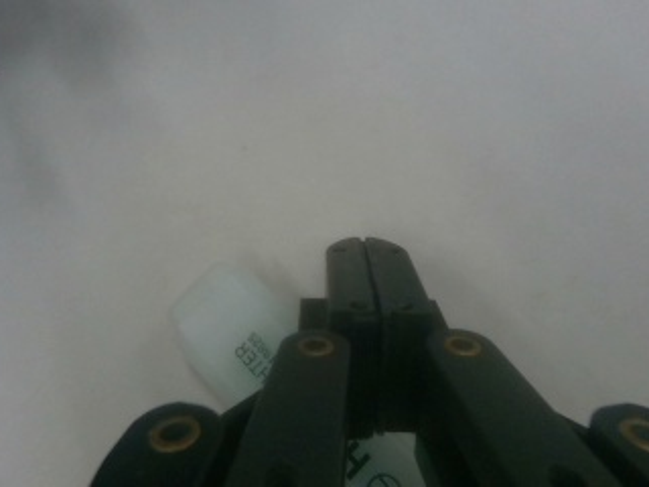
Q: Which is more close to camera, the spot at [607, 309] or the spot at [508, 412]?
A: spot at [508, 412]
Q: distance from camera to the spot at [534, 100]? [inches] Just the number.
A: 5.1
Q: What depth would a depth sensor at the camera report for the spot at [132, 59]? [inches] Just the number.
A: 6.1
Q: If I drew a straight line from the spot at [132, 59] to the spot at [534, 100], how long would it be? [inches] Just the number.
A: 5.3
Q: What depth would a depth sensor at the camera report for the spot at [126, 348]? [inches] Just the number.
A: 4.7
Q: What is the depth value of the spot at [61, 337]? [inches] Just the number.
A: 4.9
